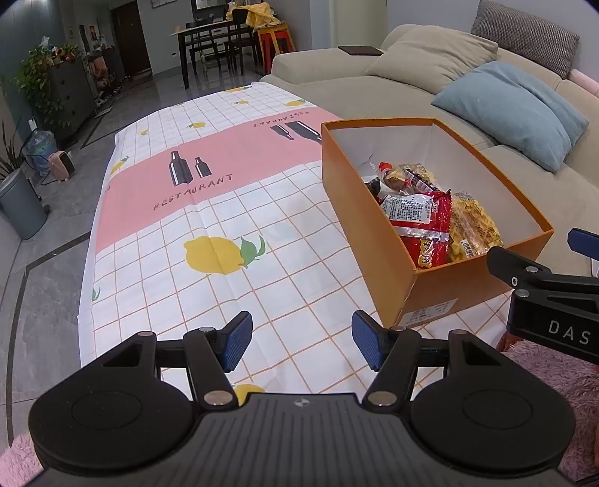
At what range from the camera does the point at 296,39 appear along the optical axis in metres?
2.23

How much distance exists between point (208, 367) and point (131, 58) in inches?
238.45

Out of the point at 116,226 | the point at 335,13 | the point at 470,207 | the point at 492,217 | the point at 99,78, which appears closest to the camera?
the point at 470,207

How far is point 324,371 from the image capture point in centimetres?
26.5

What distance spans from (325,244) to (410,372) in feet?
1.02

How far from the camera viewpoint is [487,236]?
276mm

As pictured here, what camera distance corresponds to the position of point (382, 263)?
0.872ft

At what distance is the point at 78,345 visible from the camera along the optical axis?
0.68 m

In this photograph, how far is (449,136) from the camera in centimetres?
37.9

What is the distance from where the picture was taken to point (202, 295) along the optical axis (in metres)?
0.33

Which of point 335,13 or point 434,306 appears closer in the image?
point 434,306

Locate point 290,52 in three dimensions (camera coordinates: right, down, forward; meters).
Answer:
(-0.110, -2.025, 2.332)

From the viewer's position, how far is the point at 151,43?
126.11 inches

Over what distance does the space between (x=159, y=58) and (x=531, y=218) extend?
527.6 cm

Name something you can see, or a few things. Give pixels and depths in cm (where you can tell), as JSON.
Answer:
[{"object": "yellow crisp packet", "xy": [474, 229], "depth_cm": 28.0}, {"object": "lemon-and-bottle patterned tablecloth", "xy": [210, 210], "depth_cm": 44.3}, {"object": "pink fluffy rug", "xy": [554, 375]}, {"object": "orange cardboard box", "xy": [378, 240], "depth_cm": 26.8}, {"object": "red bag", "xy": [427, 229], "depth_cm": 26.9}]

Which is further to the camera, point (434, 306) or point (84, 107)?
point (84, 107)

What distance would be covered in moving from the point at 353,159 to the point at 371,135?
51 millimetres

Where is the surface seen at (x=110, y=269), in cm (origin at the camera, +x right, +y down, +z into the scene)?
(-30.5, 3.0, 37.1)
